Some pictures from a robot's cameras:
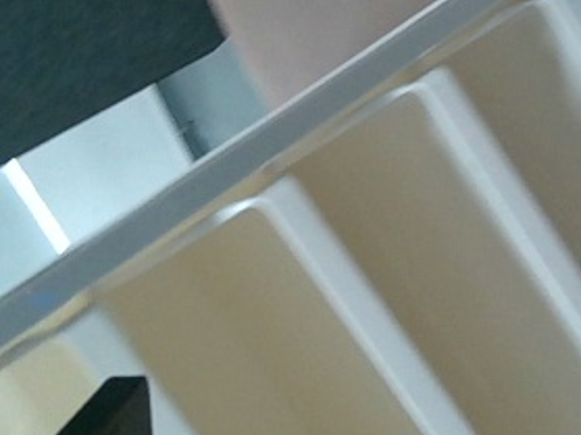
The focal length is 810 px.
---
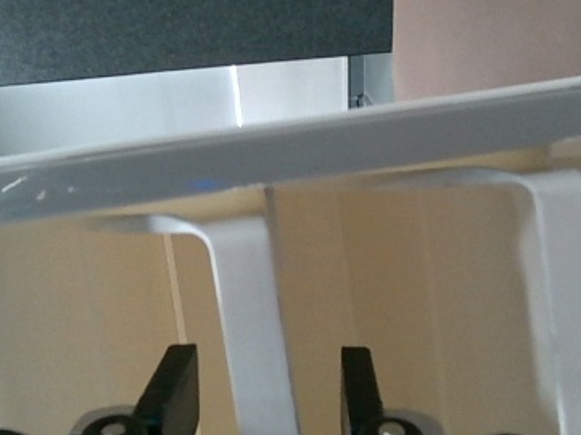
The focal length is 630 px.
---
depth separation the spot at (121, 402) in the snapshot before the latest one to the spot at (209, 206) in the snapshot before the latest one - 4 inches
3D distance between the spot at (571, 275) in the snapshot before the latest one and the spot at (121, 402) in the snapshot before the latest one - 7 inches
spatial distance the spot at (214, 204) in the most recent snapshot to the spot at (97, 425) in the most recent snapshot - 2 inches
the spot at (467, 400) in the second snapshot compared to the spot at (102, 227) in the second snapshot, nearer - the spot at (102, 227) in the second snapshot
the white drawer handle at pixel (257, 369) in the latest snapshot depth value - 5 inches
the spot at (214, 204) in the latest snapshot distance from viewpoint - 5 inches
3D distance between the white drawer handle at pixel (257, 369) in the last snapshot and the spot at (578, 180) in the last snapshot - 3 inches
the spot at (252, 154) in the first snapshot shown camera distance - 10 inches
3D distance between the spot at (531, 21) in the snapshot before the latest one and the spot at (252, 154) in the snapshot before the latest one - 5 inches
